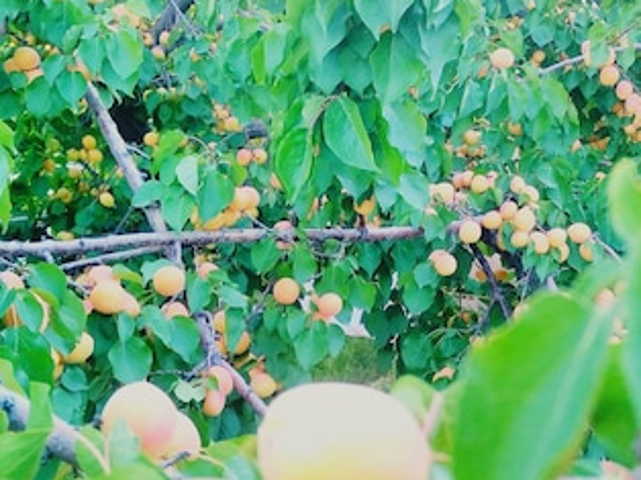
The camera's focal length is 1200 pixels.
length of the cluster of apricots @ 503,219 ... 0.22 m
